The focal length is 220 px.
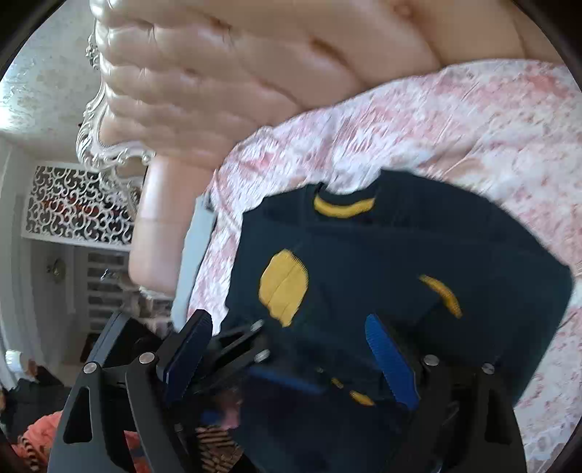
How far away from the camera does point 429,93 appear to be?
0.510ft

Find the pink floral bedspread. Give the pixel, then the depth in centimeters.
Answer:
(455,139), 13.0 centimeters

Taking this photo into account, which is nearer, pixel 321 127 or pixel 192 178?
pixel 321 127

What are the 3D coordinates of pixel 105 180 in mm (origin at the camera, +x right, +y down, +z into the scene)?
(-1216, -469, 1077)

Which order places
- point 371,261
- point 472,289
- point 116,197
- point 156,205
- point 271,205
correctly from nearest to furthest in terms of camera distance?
point 472,289, point 371,261, point 271,205, point 156,205, point 116,197

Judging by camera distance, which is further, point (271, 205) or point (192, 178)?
point (192, 178)

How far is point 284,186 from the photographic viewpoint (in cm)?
31.8

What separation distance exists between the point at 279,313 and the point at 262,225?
4.41 inches

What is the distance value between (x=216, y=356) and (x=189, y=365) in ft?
0.216

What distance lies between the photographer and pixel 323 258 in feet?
0.607

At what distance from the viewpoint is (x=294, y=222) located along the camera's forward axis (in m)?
0.240

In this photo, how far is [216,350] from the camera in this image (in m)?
0.144

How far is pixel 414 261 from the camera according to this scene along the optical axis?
0.401ft

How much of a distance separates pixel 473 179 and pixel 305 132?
0.265 metres

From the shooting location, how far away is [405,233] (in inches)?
5.13

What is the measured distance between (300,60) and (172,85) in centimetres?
26.9

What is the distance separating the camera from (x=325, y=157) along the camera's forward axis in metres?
0.273

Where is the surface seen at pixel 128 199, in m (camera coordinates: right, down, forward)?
(-1.232, -0.396, 1.393)
